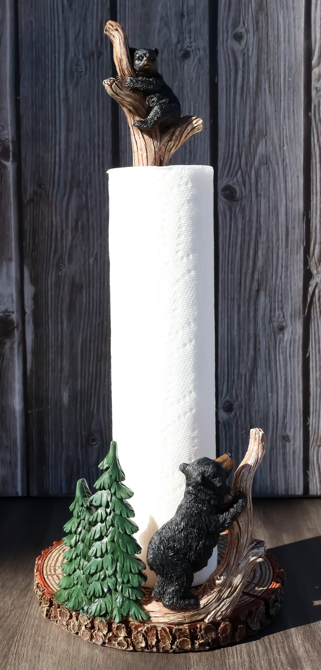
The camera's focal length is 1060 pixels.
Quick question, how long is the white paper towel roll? approximately 27.4 cm
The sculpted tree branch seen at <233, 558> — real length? approximately 12.8 cm
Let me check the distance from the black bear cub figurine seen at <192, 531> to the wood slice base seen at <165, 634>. approximately 6.6 cm
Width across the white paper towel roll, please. approximately 6.6 cm
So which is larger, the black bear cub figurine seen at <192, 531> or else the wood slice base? the wood slice base
